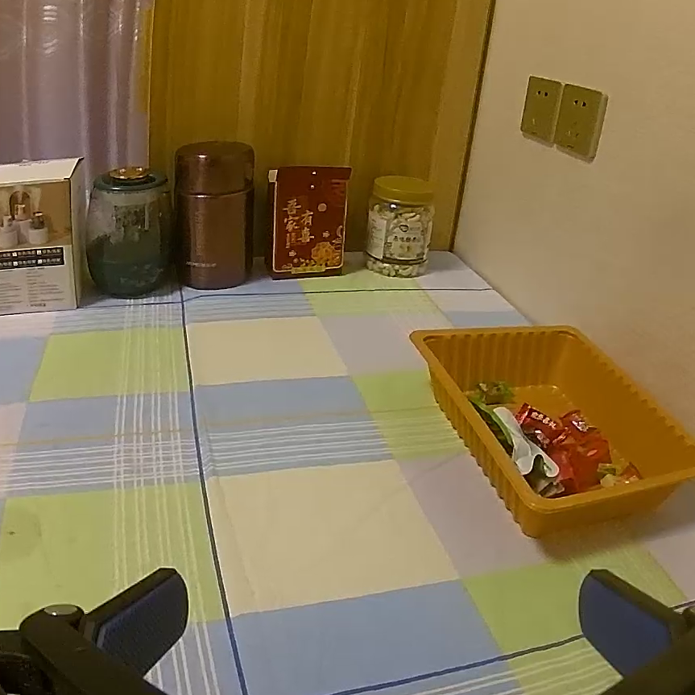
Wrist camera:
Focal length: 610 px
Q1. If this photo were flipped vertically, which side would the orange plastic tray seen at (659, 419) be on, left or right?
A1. Right

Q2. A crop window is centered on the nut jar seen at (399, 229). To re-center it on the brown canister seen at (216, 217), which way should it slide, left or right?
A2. Left

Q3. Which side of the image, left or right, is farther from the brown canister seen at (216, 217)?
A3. Right

